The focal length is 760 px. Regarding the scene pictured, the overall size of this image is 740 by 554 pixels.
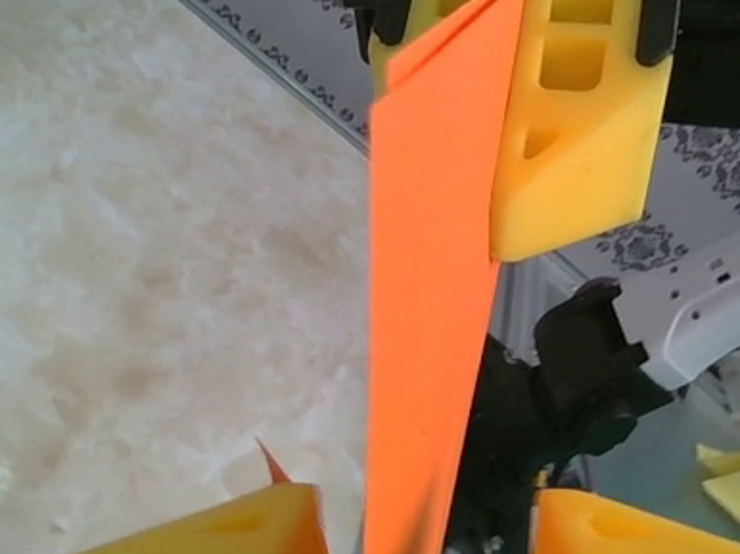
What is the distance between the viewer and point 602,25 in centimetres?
10.6

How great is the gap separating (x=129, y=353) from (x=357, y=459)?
0.153 metres

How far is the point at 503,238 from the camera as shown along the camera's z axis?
110 millimetres

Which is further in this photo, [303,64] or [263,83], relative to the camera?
[303,64]

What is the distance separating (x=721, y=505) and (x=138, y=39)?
672 millimetres

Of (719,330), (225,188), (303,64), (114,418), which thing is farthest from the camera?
(303,64)

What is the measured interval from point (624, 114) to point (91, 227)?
1.287 feet

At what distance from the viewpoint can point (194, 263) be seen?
48.0cm

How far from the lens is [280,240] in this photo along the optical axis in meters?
0.543

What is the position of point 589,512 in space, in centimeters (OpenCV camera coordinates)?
(2.4, 2.6, 8.2)

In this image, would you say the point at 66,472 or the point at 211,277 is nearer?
the point at 66,472

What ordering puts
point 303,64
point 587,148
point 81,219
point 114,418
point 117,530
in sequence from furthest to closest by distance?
point 303,64 → point 81,219 → point 114,418 → point 117,530 → point 587,148

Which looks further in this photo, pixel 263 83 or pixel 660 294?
pixel 263 83

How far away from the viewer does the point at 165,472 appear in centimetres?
38.7

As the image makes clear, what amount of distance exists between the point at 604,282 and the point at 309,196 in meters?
0.246

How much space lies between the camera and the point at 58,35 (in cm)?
51.8

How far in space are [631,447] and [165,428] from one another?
17.87 inches

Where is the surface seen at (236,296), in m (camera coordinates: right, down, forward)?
(-0.083, 0.012, 0.485)

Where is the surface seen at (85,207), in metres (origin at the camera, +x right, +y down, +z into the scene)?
(-0.165, -0.041, 0.449)

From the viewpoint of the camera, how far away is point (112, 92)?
518 mm

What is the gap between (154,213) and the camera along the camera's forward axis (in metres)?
0.482

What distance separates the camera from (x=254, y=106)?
0.617 m

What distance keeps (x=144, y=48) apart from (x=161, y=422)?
11.96 inches
